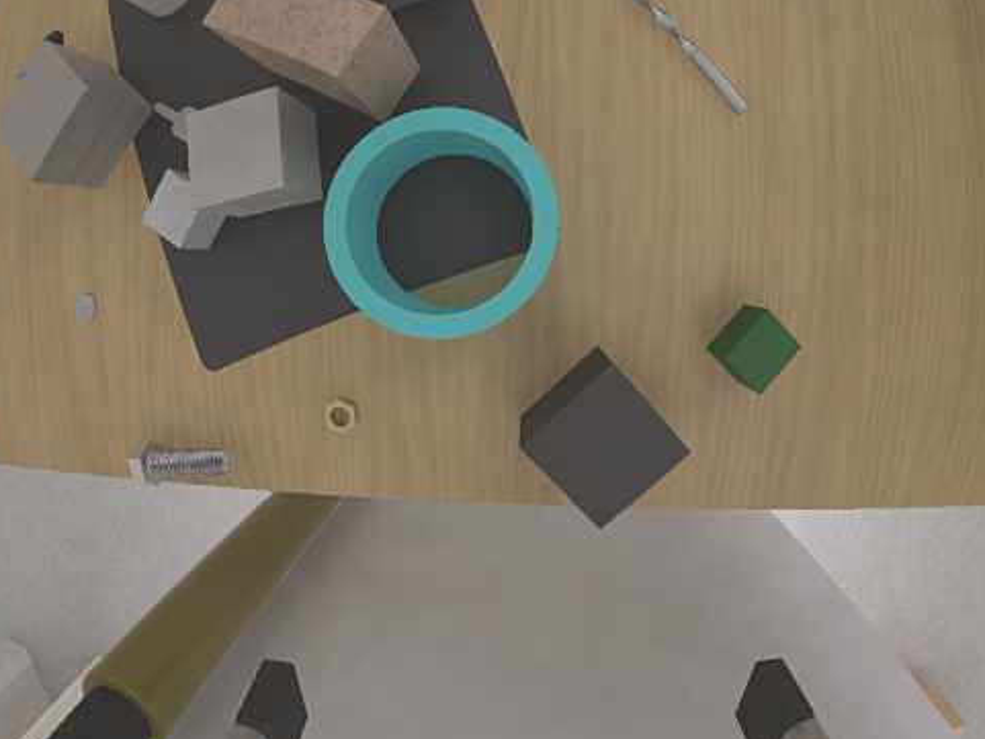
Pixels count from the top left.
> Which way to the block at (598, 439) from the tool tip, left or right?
right
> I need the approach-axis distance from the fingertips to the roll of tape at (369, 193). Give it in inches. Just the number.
6.4
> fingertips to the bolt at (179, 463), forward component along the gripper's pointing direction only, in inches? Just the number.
6.7
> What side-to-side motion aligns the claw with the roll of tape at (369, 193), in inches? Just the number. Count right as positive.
-2.5
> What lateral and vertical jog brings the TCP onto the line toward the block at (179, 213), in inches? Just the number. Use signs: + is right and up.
(-6.4, 4.7)
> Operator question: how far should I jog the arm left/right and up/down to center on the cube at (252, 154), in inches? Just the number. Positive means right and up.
(-4.4, 5.5)
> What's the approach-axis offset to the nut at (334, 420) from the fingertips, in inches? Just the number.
7.0
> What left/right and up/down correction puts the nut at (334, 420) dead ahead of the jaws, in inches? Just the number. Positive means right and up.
(-3.5, 0.3)
